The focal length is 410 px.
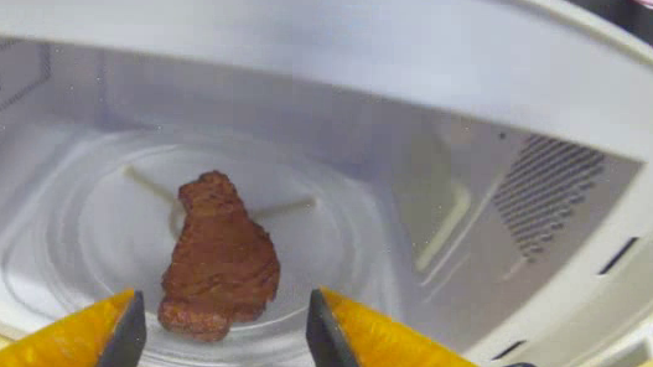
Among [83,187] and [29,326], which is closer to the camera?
[29,326]

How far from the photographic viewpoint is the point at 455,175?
24.4cm

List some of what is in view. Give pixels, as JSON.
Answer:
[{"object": "round glass turntable", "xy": [89, 232]}]

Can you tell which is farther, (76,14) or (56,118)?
(56,118)

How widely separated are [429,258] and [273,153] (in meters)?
0.186

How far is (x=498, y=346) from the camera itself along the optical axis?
0.177 m

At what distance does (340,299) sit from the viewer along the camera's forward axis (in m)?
0.141

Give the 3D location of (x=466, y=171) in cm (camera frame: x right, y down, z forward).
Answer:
(8.6, -0.6, 23.3)

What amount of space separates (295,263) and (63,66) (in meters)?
0.259

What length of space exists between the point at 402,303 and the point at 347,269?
0.158ft

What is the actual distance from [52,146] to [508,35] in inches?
12.53

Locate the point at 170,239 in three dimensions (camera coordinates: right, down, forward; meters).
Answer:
(-0.103, 0.045, 0.254)

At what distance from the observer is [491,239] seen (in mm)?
195

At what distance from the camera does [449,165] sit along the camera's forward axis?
0.824 ft

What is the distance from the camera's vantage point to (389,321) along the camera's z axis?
12.6 centimetres

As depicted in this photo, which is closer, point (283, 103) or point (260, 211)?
point (260, 211)

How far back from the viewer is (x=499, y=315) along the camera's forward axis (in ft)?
0.557

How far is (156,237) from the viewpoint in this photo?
0.825 feet
